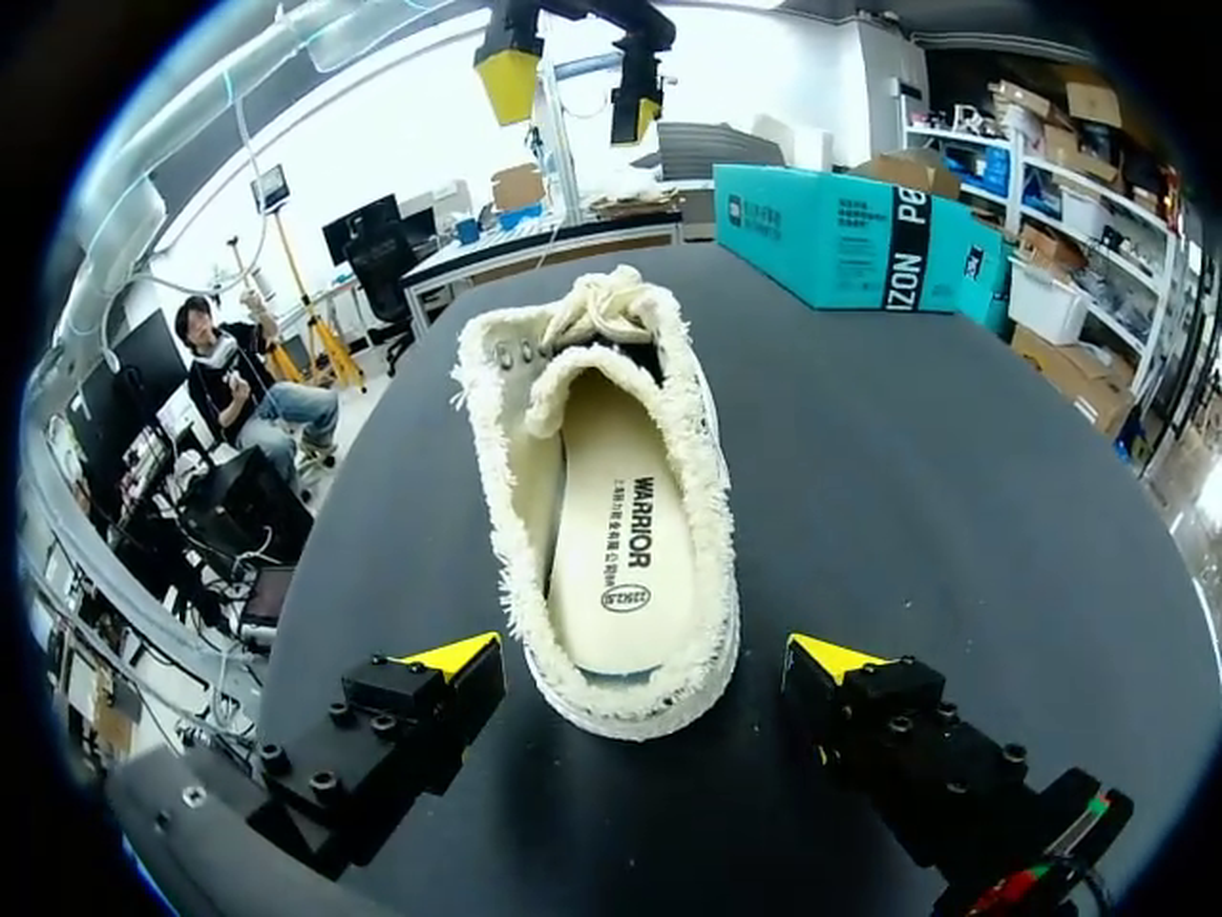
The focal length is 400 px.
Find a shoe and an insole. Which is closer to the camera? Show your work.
Shoe: at (655, 640), depth ≈ 12.1 cm
Insole: at (621, 562), depth ≈ 14.5 cm
Depths: 12.1 < 14.5
Closer: shoe
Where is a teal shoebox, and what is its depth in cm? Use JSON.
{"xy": [842, 239], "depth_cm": 29.8}
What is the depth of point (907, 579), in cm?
15.0
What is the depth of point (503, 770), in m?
0.116
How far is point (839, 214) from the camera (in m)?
0.279
